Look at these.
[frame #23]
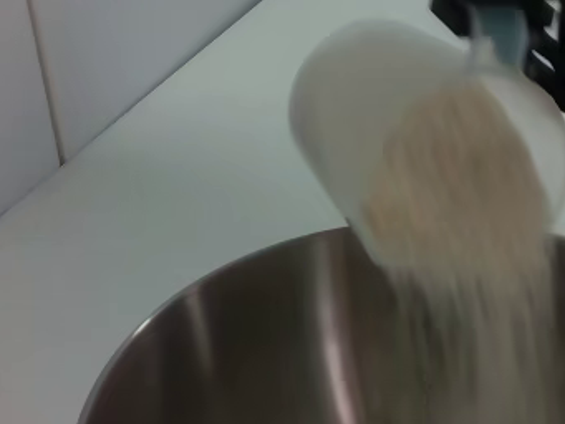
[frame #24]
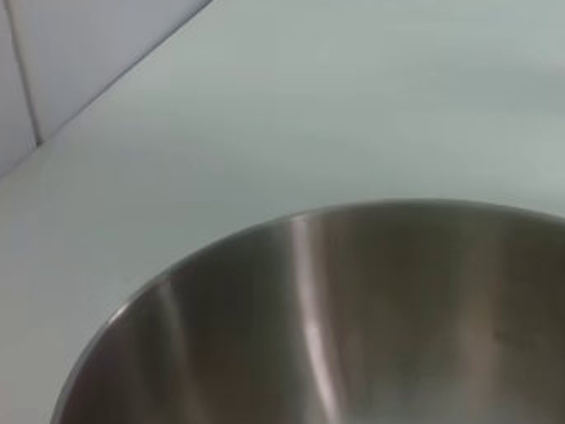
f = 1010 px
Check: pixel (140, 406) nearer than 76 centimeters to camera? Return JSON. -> {"result": true}
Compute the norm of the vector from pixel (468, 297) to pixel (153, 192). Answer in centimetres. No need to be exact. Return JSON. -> {"result_cm": 23}
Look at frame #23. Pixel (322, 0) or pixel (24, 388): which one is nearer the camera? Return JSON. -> {"result": "pixel (24, 388)"}
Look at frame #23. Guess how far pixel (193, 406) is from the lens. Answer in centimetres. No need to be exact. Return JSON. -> {"result_cm": 36}
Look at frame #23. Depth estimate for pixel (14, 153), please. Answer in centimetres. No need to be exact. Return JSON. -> {"result_cm": 57}
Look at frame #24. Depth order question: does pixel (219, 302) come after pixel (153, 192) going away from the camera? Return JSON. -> {"result": false}
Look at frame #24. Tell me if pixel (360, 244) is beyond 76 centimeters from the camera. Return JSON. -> {"result": false}
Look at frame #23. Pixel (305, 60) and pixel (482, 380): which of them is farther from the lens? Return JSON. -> {"result": "pixel (305, 60)"}
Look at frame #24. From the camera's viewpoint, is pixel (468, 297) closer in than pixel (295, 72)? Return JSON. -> {"result": true}
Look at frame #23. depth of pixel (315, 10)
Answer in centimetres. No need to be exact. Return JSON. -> {"result_cm": 80}
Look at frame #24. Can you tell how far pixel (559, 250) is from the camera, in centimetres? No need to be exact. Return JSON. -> {"result_cm": 38}
